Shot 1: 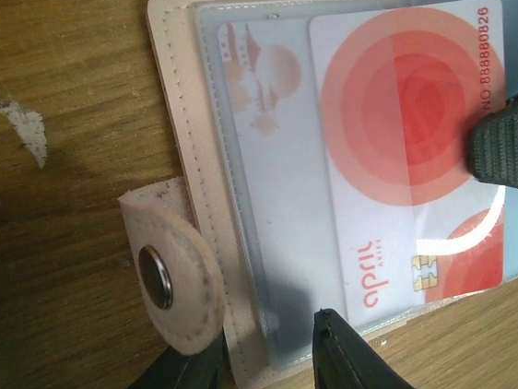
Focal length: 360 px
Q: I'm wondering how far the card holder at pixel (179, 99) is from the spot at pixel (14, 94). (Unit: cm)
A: 3 centimeters.
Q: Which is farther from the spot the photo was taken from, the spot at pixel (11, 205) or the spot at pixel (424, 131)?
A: The spot at pixel (424, 131).
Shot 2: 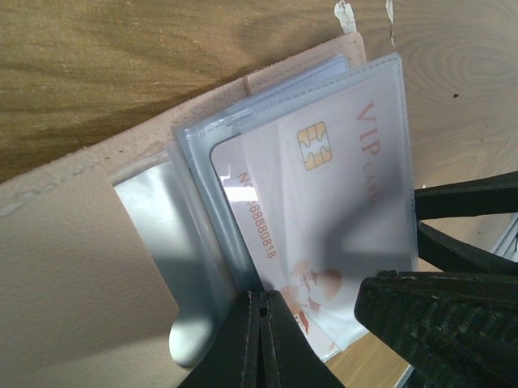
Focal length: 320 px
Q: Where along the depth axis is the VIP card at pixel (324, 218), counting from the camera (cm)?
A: 9 centimeters.
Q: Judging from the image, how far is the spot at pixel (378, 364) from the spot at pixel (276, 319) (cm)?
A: 15 centimeters.
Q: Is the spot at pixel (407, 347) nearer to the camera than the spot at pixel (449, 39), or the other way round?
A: The spot at pixel (407, 347).
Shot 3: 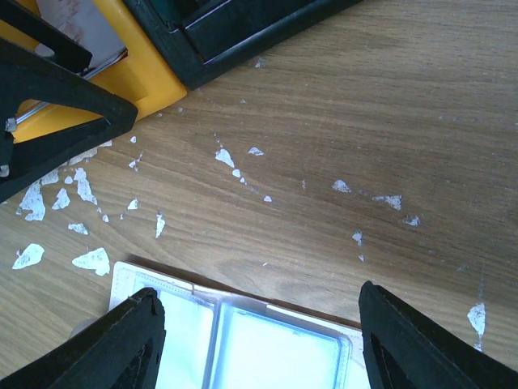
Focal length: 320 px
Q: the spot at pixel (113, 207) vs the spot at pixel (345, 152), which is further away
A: The spot at pixel (113, 207).
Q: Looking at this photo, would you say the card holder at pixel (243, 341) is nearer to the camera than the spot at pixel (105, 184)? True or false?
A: True.
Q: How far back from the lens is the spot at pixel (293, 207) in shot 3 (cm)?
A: 16 centimeters.
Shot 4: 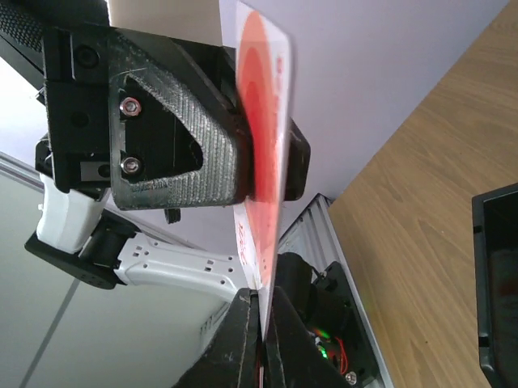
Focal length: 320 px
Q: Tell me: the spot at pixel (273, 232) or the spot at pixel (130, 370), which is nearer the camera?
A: The spot at pixel (273, 232).
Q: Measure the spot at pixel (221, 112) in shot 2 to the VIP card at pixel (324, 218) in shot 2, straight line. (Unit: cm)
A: 4 centimeters.
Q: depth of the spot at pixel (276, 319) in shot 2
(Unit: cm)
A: 7 centimeters.
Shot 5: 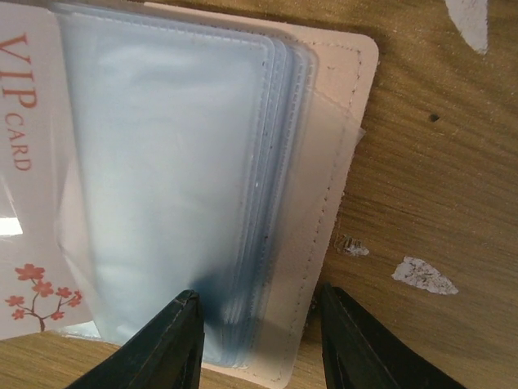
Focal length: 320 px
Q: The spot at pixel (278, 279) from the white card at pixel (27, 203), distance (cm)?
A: 7 centimeters.
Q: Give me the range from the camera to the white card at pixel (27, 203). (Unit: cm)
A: 8 centimeters.
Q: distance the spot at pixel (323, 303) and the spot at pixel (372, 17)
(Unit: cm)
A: 8 centimeters.
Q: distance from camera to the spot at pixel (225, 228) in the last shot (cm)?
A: 9 centimeters.
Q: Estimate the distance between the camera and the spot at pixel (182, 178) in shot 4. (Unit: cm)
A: 9 centimeters.
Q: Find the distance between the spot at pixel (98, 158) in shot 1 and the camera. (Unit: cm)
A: 9 centimeters.
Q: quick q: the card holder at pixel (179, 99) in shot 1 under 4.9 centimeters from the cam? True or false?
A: False.
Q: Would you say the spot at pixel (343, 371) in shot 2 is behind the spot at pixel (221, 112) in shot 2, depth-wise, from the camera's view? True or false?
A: True.
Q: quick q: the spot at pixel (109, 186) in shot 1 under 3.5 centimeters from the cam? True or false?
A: False.
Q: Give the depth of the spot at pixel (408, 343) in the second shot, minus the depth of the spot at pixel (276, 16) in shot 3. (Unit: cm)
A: -5 centimeters.
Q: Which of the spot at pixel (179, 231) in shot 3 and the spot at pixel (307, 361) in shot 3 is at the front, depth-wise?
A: The spot at pixel (307, 361) in shot 3.
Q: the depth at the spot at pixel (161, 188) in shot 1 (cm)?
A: 9 centimeters.
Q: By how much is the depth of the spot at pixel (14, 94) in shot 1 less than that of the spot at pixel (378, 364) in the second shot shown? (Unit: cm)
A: 10 centimeters.
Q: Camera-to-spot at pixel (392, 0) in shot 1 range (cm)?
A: 10 centimeters.
